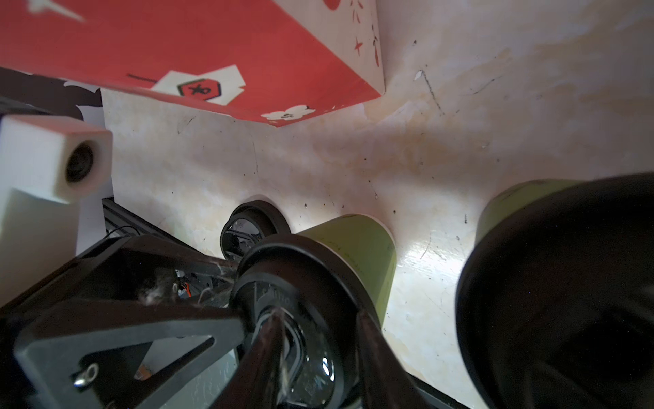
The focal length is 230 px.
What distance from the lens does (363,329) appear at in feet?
0.270

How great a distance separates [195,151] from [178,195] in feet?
0.281

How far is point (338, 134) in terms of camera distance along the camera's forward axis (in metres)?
0.207

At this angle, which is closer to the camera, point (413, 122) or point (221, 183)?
point (413, 122)

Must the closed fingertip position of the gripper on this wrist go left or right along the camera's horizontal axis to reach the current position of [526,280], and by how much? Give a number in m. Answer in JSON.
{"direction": "right", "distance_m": 0.057}

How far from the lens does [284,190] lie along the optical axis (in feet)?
0.817

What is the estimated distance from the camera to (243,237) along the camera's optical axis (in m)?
0.256

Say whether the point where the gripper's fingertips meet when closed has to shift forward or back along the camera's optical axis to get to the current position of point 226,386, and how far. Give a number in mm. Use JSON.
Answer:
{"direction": "back", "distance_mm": 33}

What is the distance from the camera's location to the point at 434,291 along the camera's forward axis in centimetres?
18.6

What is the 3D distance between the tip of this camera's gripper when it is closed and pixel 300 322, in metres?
0.007

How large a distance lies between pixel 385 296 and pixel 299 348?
0.057 meters

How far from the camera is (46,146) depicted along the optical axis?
0.095 meters

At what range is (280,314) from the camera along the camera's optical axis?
0.100 metres

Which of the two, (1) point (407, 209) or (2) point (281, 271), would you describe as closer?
(2) point (281, 271)

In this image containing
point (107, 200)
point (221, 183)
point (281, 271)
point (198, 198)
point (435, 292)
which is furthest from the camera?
point (107, 200)

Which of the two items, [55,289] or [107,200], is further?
[107,200]

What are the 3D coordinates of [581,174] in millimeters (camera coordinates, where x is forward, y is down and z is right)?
(133, -10, 154)

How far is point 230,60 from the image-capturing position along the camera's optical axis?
0.088 meters

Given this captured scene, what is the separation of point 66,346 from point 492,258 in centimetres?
15.7

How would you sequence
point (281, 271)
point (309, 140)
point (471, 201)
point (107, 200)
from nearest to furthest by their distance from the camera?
point (281, 271) → point (471, 201) → point (309, 140) → point (107, 200)

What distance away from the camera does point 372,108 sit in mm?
188

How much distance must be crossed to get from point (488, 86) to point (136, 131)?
19.48 inches

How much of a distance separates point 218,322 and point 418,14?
22.1cm

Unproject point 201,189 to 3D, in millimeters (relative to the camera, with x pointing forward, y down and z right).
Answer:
(326, -6, -165)

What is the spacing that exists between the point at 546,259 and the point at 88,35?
13.3 centimetres

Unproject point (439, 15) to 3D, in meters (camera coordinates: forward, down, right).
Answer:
(0.155, -0.113, 0.083)

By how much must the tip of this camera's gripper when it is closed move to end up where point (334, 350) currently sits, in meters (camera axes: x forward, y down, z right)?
(-0.004, 0.008, 0.008)
